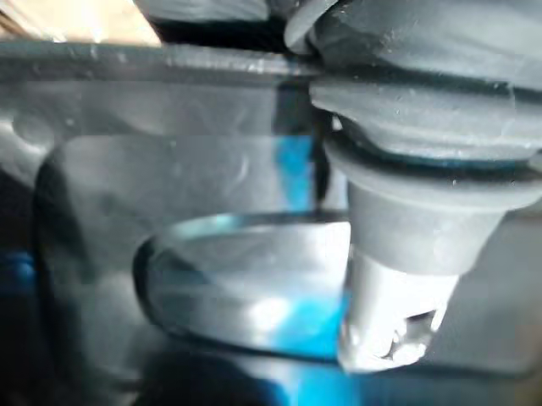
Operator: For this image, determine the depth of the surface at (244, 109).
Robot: approx. 11.7 cm
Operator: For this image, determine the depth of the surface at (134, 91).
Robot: approx. 11.5 cm
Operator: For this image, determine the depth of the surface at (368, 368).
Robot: approx. 11.4 cm
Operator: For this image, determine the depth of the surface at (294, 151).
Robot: approx. 13.6 cm
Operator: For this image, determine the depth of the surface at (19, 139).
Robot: approx. 12.4 cm
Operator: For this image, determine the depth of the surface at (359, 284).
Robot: approx. 9.3 cm
